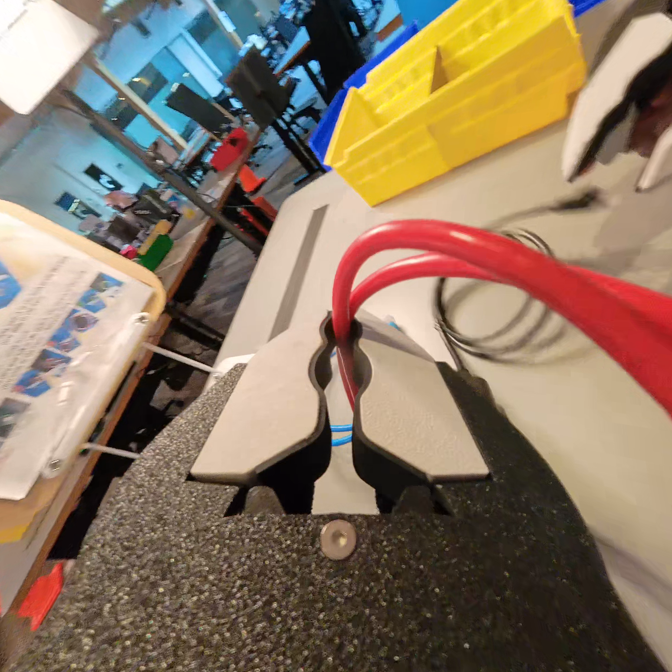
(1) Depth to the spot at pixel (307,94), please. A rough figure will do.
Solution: 406 cm
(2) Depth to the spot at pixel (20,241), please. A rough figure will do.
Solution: 37 cm
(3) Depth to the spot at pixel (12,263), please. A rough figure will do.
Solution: 36 cm
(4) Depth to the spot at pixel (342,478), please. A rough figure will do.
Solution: 29 cm
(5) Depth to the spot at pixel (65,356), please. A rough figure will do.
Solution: 37 cm
